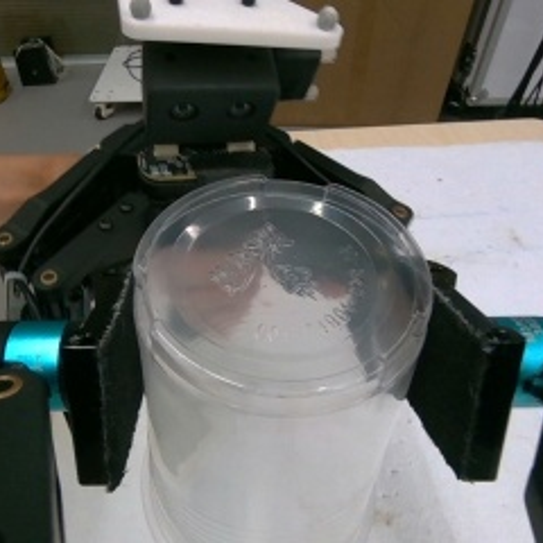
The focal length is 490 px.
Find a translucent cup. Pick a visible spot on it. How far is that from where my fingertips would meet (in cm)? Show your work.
Where the fingertips would meet: pixel (255, 299), depth ≈ 11.2 cm
Translucent cup: pixel (281, 292), depth ≈ 8.7 cm
Ahead = object depth - fingertip depth = 8.7 - 11.2 = -2.5 cm
Right of the fingertips ≈ 0.3 cm
Down from the fingertips ≈ -0.3 cm
Distance = sqrt(ahead^2 + right^2 + down^2) = sqrt((-2.5)^2 + 0.3^2 + (-0.3)^2) = 2.5 cm
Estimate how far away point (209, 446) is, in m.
0.087
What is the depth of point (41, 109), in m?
2.141
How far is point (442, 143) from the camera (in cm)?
57.6
